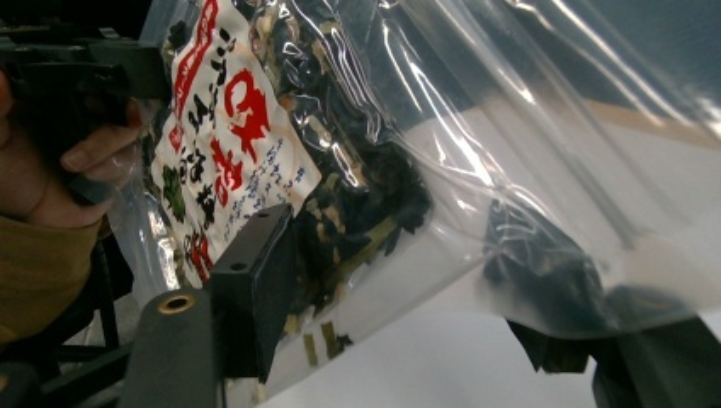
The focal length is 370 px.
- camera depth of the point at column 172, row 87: 172 millimetres
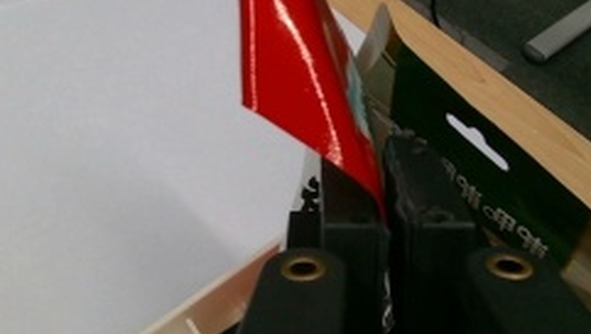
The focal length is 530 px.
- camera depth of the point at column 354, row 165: 91 millimetres
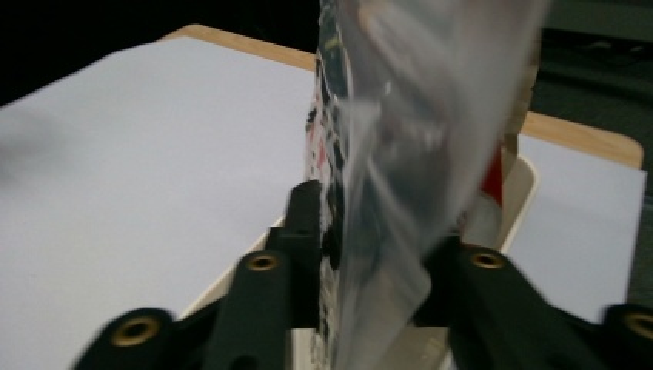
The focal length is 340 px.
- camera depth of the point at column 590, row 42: 1705 millimetres
